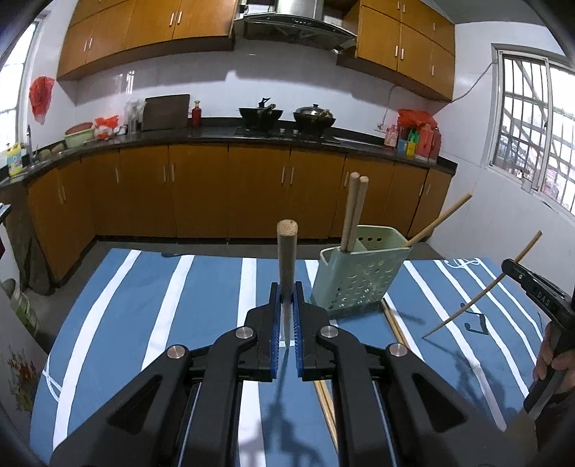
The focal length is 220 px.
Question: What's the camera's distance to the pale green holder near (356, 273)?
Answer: 1.0ft.

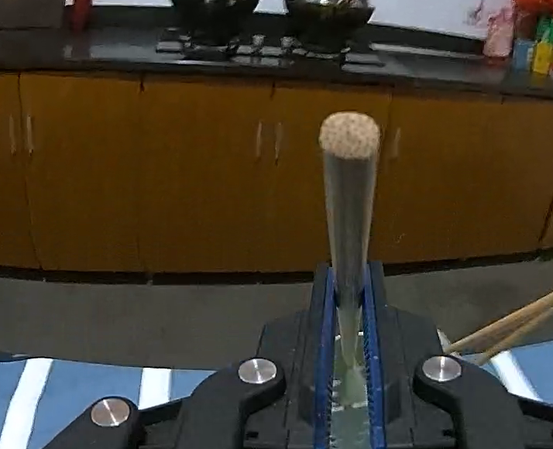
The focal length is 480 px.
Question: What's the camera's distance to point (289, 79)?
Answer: 4.3ft.

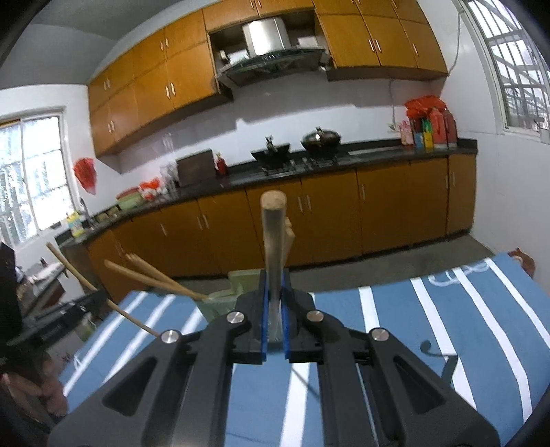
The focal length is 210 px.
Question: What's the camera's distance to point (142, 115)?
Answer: 4.7ft.

